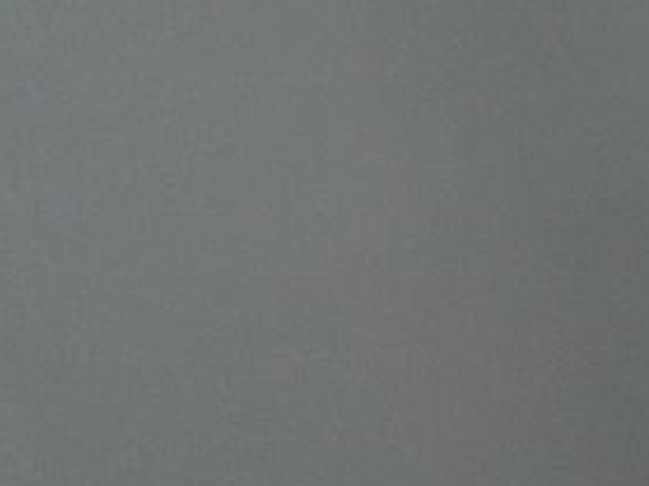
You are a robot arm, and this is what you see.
### Tell me the distance between the camera and pixel (633, 84). Measure in centimeters. No need to be exact. Number only.
42

### What's the distance between pixel (633, 84) and pixel (422, 433) (centimeters)? No need to be exact. Number only.
16

### What's the distance to pixel (610, 366) from the camera position (centimeters)? No need to be exact. Number only.
40

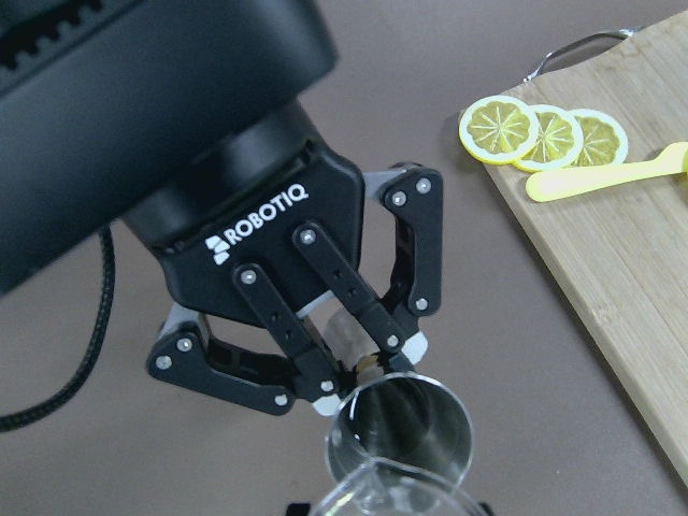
### Tell me the distance between the camera and pixel (435, 197). Measure in centimeters. No need to be exact. Number only.
18

### What's the distance between pixel (435, 197) and pixel (94, 97) (centimeters)? No need to be exact. Number only.
13

### What's the distance to pixel (167, 464) from the camera position (centimeters)? No need to be exact. Number only.
34

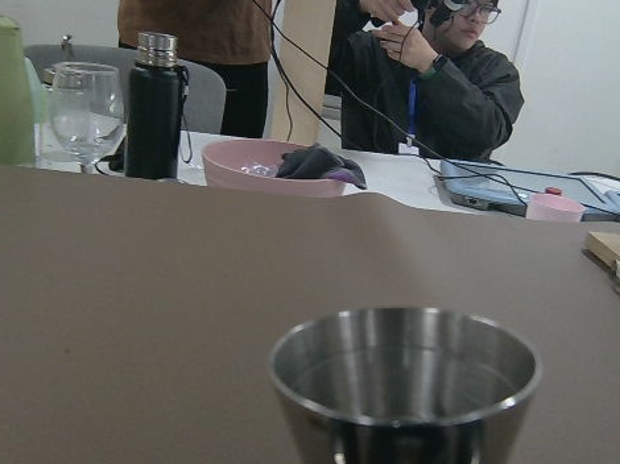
### Tell me the distance between the camera and pixel (215, 100). Measure in centimeters. No need to be exact. Number only.
133

### What's the distance between pixel (589, 265) and pixel (90, 446) (centimeters)? No need to be exact. Number only.
46

### What's the distance to pixel (145, 207) from the camera position (centimeters)? No need to be exact. Number only.
56

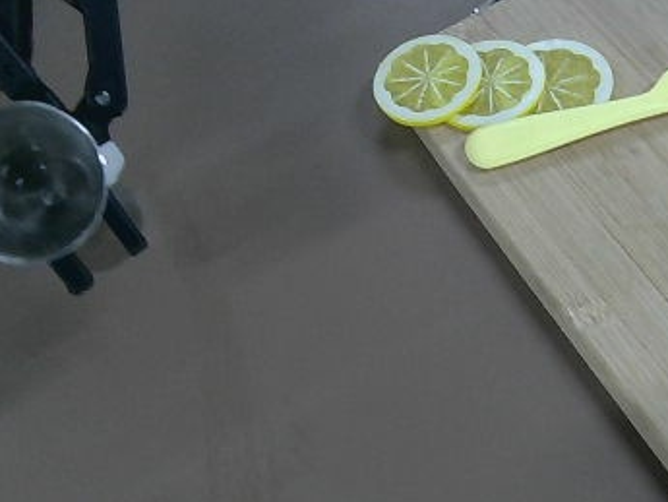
### Tell me the distance between the camera and pixel (376, 361). Measure in centimeters. No need to be exact. Number only.
41

### What's the distance between pixel (64, 384) and pixel (376, 361) (centimeters)? No need to be exact. Number only.
15

### What's the distance to pixel (568, 477) from the camera position (centimeters)? No need to be exact. Number only.
37

